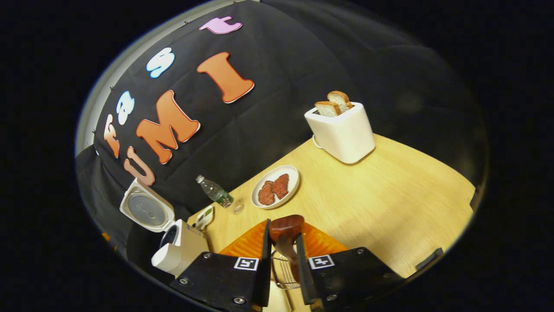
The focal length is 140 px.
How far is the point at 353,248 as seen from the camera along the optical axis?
0.17 m

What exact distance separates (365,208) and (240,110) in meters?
0.61

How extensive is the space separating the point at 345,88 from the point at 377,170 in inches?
21.72

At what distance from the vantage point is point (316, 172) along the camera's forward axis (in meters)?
0.43

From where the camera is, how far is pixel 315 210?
1.015ft

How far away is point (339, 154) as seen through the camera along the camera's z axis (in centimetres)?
35.3

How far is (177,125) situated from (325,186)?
69.7 cm

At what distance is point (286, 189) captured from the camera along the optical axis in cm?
43.4

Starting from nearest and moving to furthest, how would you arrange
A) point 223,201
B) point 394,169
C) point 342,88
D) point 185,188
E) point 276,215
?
1. point 394,169
2. point 276,215
3. point 223,201
4. point 342,88
5. point 185,188

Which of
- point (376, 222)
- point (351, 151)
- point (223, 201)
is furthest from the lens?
point (223, 201)

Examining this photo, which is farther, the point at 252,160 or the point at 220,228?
the point at 252,160

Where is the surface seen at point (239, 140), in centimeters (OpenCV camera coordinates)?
(-18.4, -9.9, 63.3)

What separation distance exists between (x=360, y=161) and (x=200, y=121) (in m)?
0.66

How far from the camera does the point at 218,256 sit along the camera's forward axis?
62 mm

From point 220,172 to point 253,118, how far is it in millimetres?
354

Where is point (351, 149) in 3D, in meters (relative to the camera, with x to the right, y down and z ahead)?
(0.183, -0.027, 0.315)

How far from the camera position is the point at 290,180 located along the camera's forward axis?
0.47 m

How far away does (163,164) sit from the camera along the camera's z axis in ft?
1.94

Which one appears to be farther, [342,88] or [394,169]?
[342,88]

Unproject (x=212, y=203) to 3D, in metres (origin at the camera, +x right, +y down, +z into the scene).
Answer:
(-0.421, 0.320, 0.771)

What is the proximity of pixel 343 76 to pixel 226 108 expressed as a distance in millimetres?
618

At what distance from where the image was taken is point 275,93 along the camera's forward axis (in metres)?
0.56

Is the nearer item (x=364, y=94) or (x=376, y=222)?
(x=376, y=222)
